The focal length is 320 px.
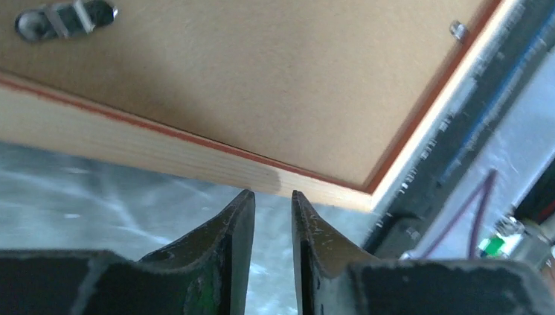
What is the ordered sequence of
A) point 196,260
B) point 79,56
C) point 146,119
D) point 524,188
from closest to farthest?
point 196,260, point 79,56, point 146,119, point 524,188

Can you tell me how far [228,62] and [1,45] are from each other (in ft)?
0.210

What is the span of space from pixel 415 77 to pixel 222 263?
0.164m

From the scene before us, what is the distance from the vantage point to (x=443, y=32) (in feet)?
0.607

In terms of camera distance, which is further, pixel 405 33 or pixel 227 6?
pixel 405 33

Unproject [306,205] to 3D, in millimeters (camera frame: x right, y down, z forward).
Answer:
(10, 17, 117)

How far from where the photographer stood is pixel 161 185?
0.467ft

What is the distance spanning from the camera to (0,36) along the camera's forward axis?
0.266 feet

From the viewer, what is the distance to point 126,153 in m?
0.108

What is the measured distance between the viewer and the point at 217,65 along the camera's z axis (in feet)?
0.386

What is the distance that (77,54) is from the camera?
91 mm

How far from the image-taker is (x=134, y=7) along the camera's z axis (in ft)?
0.307

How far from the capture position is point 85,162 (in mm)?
118

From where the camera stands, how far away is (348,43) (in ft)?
0.488

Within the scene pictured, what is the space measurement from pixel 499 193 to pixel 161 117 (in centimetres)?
56.5

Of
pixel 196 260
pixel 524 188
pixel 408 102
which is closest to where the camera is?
pixel 196 260

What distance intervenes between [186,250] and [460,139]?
299 mm

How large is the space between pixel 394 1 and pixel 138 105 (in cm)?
12.6

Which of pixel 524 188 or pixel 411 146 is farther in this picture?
pixel 524 188

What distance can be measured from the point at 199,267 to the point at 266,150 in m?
0.093

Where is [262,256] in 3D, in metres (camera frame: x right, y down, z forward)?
(-0.010, 0.066, 0.215)

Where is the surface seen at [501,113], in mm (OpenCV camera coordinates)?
(233, -46, 324)

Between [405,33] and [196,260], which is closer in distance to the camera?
[196,260]
